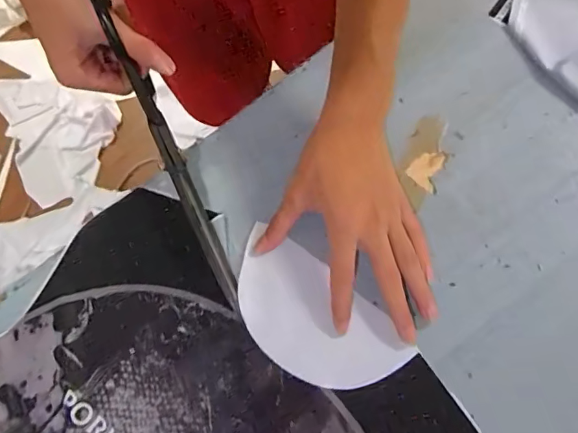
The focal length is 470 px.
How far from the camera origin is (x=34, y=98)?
1297 millimetres

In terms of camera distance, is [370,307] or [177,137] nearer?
[370,307]

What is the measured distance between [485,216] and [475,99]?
0.103 meters

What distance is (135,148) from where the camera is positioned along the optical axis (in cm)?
120.7

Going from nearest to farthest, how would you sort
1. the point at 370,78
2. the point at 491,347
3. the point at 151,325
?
the point at 370,78, the point at 491,347, the point at 151,325

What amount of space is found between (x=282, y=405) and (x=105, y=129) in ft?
3.445

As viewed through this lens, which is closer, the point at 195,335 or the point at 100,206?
the point at 195,335

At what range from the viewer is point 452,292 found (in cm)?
37.5

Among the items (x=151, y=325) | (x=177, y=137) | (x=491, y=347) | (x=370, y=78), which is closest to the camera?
(x=370, y=78)

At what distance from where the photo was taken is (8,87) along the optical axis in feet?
4.364

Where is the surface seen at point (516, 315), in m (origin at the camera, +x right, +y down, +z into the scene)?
(0.176, 0.076, 0.365)

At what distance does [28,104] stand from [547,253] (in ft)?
4.449

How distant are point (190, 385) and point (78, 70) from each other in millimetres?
268

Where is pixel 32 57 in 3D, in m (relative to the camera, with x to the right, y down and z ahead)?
(-0.729, -0.453, 1.341)

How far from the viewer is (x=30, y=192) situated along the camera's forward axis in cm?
123.5

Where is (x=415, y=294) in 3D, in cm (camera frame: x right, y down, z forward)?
(9.7, 6.0, 36.4)

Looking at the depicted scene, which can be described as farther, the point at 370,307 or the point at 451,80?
the point at 451,80

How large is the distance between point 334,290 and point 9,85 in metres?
1.335

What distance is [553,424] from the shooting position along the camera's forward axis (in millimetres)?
343

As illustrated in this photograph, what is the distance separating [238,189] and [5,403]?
264 mm

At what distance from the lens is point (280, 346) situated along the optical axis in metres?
0.383

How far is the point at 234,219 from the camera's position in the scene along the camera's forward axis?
41.0cm

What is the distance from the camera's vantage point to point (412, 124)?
1.355 ft
